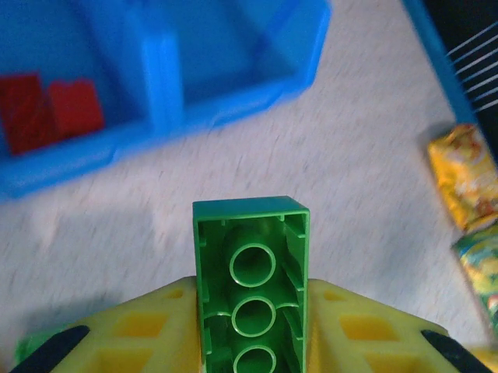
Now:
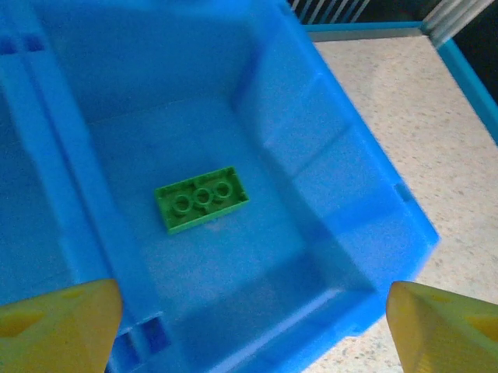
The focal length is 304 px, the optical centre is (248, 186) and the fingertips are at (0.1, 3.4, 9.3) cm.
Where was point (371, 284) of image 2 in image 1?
[292, 70]
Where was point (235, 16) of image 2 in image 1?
out of view
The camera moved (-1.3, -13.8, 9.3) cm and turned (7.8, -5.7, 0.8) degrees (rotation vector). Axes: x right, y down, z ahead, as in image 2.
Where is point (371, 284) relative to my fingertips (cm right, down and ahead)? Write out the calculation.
In image 1: (292, 70)
Lens distortion: small
Corrected for the turn = (292, 70) rotated by (-7.8, 5.7, -0.8) degrees = (320, 113)
Parallax in y = 113 − 284 = -171 px
Pixels from centre = 113 − 186 = -73 px
Depth = (focal length × move down − pixels from centre × move ahead) / parallax = (304 × (-13.8) − (-73) × 9.3) / (-171) = (-4195.2 − (-678.9)) / (-171) = -3516.3 / (-171) = 20.6 cm
Right of the camera = (x − centre x) × depth / focal length = (371 − 248) × 20.6 / 304 = 8.3 cm
Down from the camera = (y − centre y) × depth / focal length = (284 − 186) × 20.6 / 304 = 6.6 cm
Offset = (right, down, depth) − fingertips = (8.3, 6.6, 20.6) − (0.1, 3.4, 9.3) = (8.2, 3.2, 11.3) cm
Between the fingers? no
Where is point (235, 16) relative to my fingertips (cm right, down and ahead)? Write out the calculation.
In image 1: out of view, so can't triangulate
Estimated depth ≈ 20.4 cm
Right of the camera = (x − centre x) × depth / focal length = (235 − 248) × 20.4 / 304 = -0.9 cm
Down from the camera = (y − centre y) × depth / focal length = (16 − 186) × 20.4 / 304 = -11.4 cm
Offset = (right, down, depth) − fingertips = (-0.9, -11.4, 20.4) − (0.1, 3.4, 9.3) = (-1.0, -14.8, 11.1) cm
Between the fingers? no
